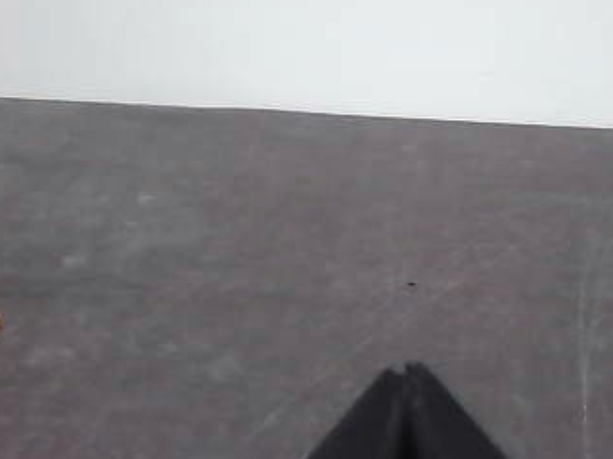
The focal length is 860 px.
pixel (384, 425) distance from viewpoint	0.105m
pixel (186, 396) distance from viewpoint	0.384m
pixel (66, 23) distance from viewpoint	0.721m
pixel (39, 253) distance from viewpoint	0.502m
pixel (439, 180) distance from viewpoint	0.602m
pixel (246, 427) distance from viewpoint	0.365m
